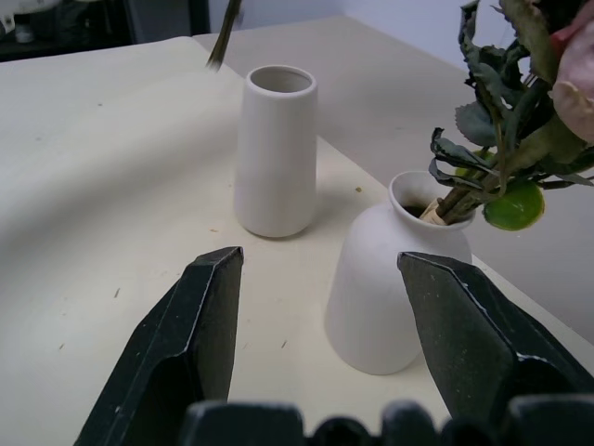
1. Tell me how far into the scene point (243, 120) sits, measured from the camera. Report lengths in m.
~0.281 m
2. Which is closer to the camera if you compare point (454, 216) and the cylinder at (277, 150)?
Point (454, 216)
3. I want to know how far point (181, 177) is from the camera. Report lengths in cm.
~40.6 cm
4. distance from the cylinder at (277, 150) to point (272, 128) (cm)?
~1.8 cm
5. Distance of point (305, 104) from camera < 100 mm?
No
